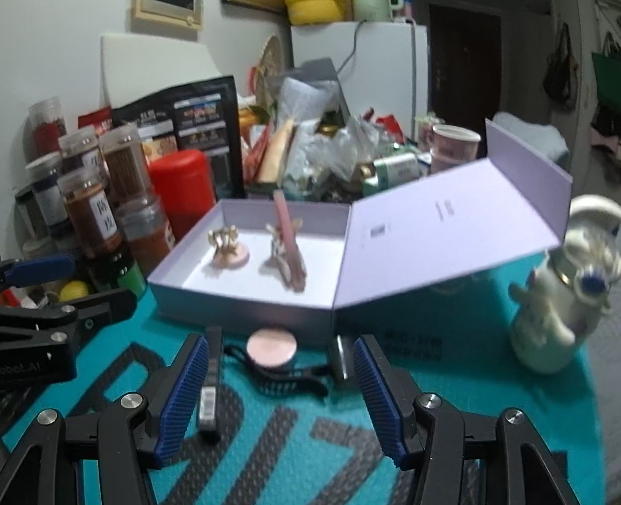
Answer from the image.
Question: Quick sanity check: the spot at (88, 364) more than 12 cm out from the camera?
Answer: yes

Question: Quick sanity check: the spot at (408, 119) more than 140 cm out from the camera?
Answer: no

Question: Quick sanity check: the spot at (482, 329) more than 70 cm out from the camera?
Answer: no

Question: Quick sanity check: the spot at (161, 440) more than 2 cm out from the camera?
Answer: yes

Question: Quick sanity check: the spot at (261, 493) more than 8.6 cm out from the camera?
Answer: yes

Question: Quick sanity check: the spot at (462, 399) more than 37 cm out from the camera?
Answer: no

